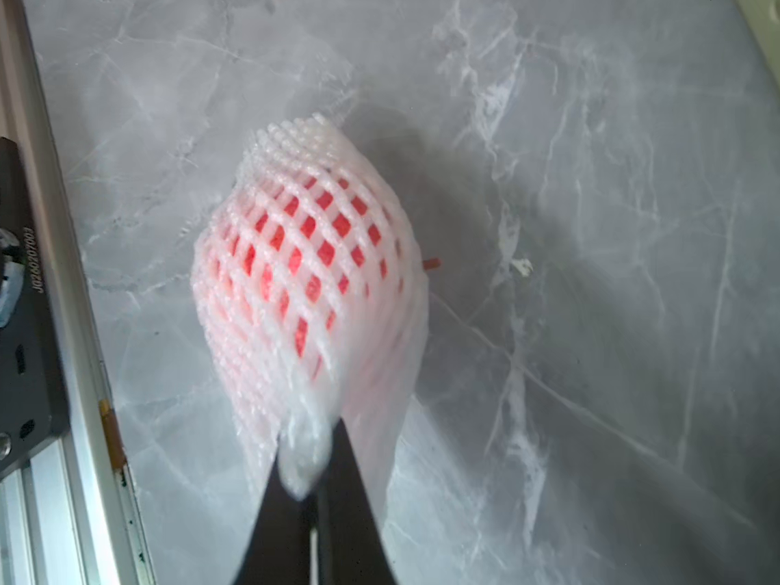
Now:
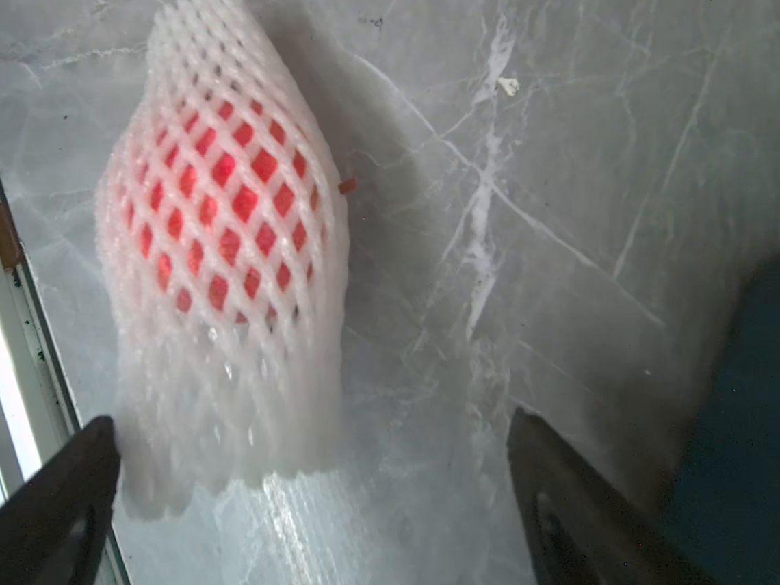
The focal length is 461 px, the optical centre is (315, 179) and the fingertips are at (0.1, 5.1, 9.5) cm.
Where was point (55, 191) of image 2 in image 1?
[149, 399]
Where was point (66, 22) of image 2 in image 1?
[157, 255]
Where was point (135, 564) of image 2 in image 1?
out of view
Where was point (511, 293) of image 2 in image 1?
[566, 490]
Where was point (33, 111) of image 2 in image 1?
[134, 329]
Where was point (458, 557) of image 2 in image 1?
out of view
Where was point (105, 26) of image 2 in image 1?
[184, 254]
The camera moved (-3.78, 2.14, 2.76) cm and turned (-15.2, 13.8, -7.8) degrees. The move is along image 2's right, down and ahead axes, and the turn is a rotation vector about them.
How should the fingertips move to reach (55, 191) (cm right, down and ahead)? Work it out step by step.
In image 1: (149, 399)
Lens distortion: small, but non-square pixels can throw off triangulation
Estimated depth ≈ 18.9 cm
Right of the camera = (x − centre x) × depth / focal length = (55 − 315) × 18.9 / 461 = -10.7 cm
Down from the camera = (y − centre y) × depth / focal length = (191 − 179) × 18.9 / 461 = 0.5 cm
Offset = (right, down, depth) − fingertips = (-10.7, 0.5, 18.9) − (0.1, 5.1, 9.5) = (-10.8, -4.6, 9.4) cm
Would the fingertips close on that exact spot? no
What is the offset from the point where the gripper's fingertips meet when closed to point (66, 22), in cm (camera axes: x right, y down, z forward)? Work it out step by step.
In image 1: (157, 255)
Lens distortion: small, but non-square pixels can throw off triangulation
Estimated depth ≈ 19.6 cm
Right of the camera ≈ -10.6 cm
Down from the camera ≈ -6.2 cm
Offset = (right, down, depth) − fingertips = (-10.6, -6.2, 19.6) − (0.1, 5.1, 9.5) = (-10.7, -11.3, 10.1) cm
Would the fingertips close on that exact spot? no
